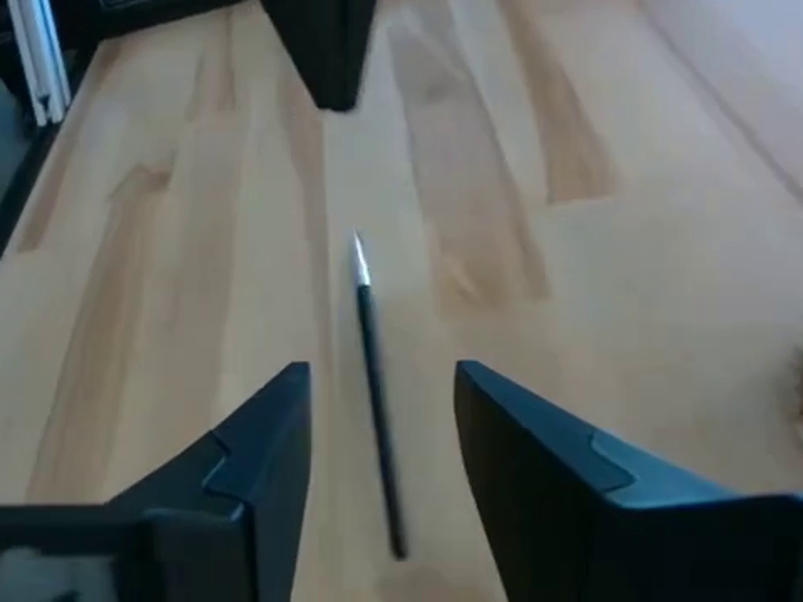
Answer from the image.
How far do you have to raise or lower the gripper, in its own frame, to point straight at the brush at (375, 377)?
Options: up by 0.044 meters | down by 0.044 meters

down by 0.044 meters

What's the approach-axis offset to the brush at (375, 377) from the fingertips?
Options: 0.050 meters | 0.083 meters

0.083 meters

